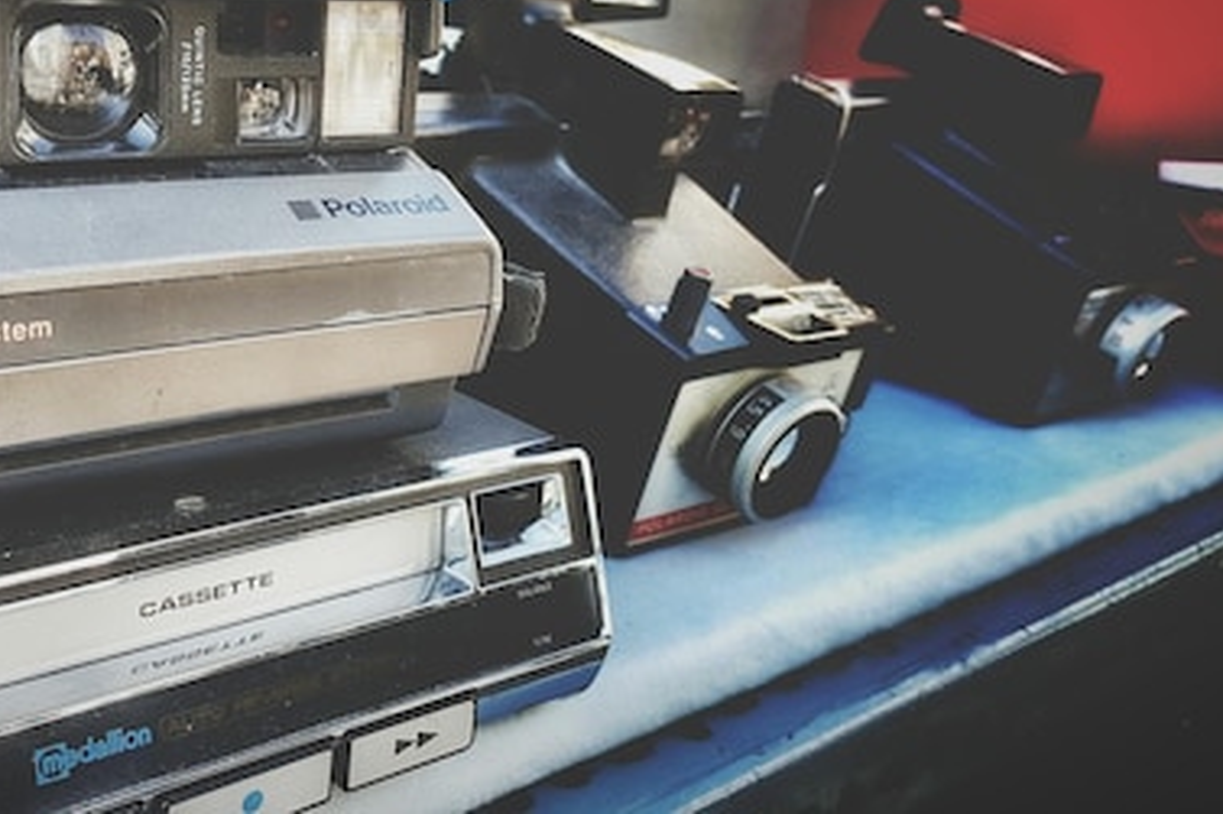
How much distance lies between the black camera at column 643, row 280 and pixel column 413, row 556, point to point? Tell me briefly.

Roughly 11 cm in a straight line.

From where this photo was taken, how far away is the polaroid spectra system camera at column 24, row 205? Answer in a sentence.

It's roughly 29 cm from the lens.

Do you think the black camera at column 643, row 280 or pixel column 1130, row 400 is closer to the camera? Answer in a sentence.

It's the black camera at column 643, row 280.

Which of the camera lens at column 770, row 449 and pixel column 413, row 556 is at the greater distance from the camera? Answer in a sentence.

My answer is the camera lens at column 770, row 449.

